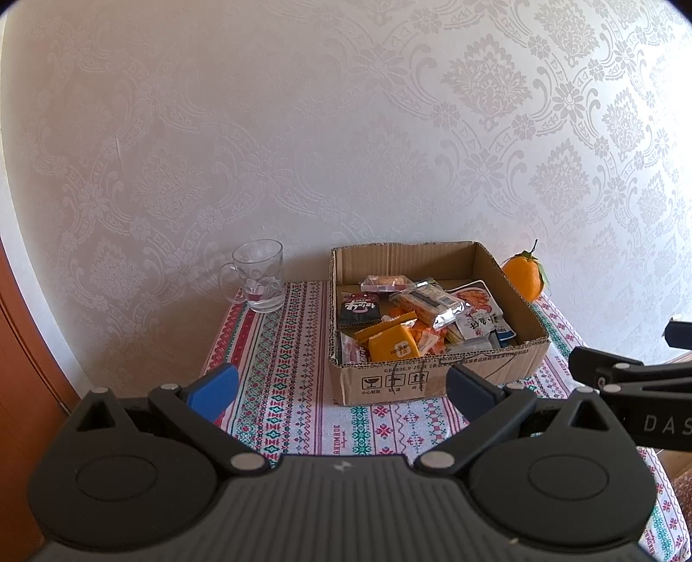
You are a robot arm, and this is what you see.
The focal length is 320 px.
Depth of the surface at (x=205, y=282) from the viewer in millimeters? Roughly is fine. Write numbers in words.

five hundred forty-nine millimetres

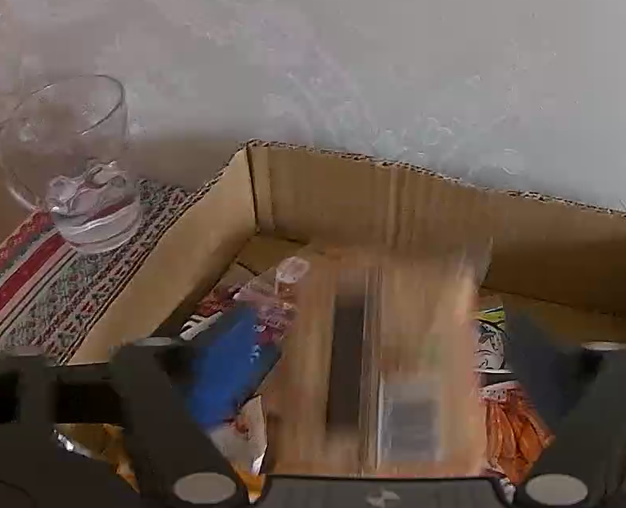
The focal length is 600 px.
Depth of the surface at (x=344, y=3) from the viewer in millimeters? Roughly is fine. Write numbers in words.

two hundred seventy-six millimetres

